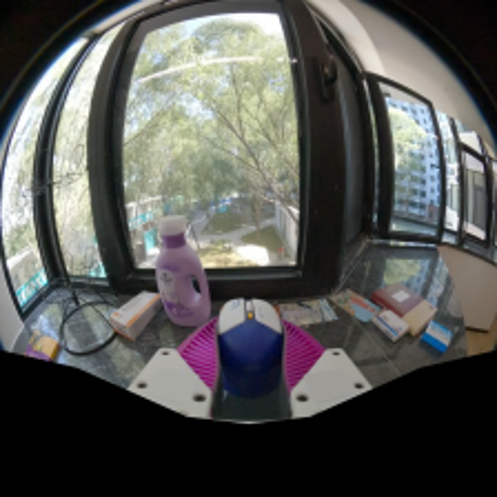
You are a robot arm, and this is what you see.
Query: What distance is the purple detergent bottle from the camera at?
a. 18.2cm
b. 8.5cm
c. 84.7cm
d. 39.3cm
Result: d
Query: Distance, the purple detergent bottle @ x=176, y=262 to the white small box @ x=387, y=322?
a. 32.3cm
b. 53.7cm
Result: b
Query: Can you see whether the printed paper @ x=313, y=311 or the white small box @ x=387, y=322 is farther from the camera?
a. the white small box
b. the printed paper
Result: b
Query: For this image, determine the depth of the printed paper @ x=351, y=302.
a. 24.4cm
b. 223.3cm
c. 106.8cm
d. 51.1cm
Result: d
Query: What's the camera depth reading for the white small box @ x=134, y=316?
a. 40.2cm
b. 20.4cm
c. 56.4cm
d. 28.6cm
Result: a
